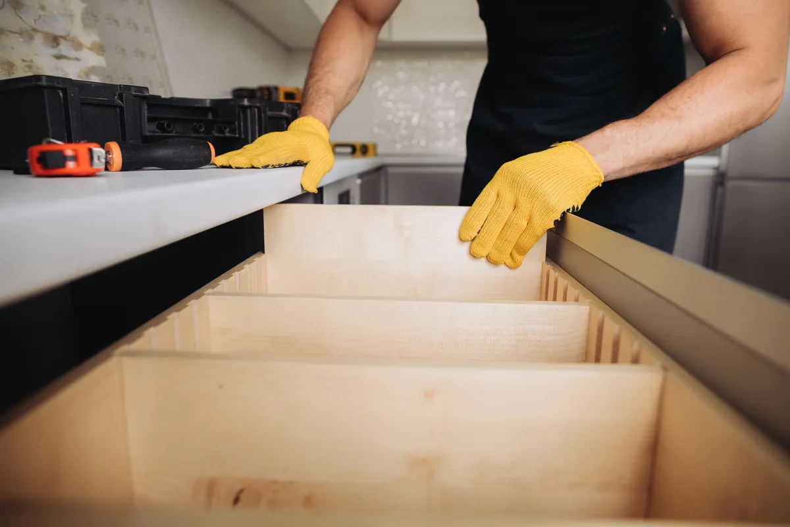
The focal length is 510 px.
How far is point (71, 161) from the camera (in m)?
0.500
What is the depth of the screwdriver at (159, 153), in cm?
70.9
